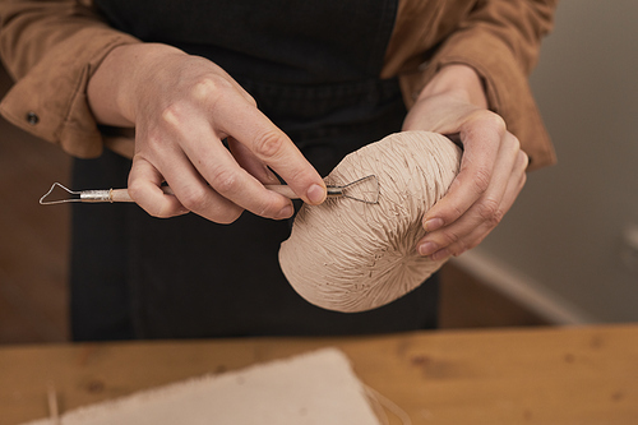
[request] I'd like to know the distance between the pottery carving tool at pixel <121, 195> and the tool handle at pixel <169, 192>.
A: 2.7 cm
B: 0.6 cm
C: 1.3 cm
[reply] A
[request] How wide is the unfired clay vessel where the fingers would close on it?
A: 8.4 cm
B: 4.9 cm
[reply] A
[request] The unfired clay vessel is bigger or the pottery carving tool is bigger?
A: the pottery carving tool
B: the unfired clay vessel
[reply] A
